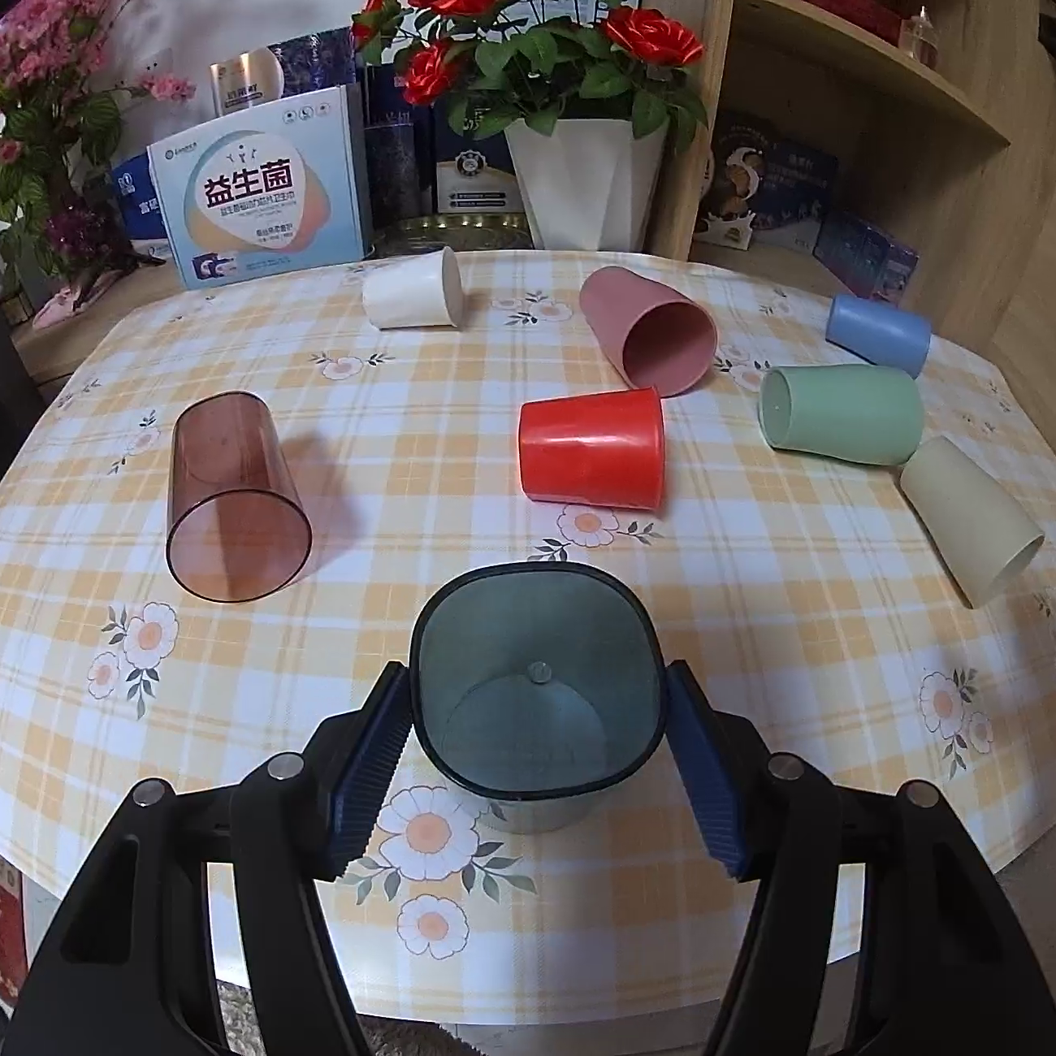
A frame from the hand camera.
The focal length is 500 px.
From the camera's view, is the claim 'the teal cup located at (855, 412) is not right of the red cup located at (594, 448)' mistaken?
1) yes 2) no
1
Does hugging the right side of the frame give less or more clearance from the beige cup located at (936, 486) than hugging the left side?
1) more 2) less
2
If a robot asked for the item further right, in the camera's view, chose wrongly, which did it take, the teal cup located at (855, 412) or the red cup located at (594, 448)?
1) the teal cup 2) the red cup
2
